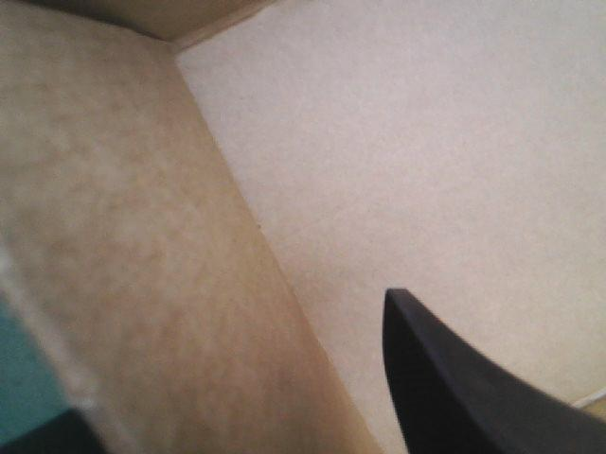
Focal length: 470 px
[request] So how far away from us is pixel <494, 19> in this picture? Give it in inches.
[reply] Estimated at 6.2 inches.
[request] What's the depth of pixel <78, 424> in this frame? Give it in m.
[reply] I'd estimate 0.064 meters.
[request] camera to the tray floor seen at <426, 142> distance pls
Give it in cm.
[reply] The camera is 16.4 centimeters from the tray floor seen at <426, 142>.
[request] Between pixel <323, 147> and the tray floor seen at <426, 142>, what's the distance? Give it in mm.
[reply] I'd say 36 millimeters.
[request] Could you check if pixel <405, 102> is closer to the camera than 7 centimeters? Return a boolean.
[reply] False
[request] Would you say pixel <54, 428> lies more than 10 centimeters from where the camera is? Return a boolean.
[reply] False
